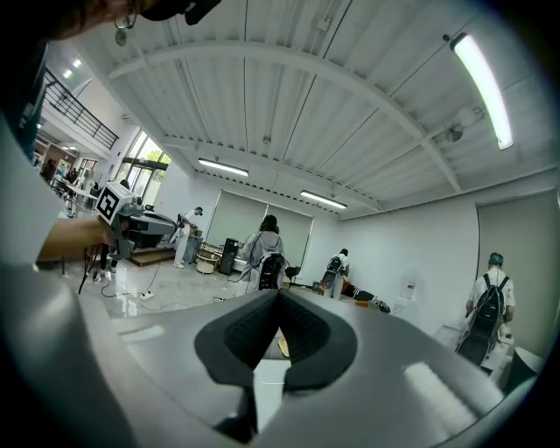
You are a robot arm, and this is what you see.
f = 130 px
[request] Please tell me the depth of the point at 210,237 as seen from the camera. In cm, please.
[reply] 444.5 cm
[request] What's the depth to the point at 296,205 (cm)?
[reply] 490.8 cm
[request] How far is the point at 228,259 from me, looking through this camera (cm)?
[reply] 381.0 cm
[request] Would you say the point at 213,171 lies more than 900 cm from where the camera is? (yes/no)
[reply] No
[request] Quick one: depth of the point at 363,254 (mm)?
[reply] 3458 mm
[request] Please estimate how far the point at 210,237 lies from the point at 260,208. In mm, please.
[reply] 2089 mm
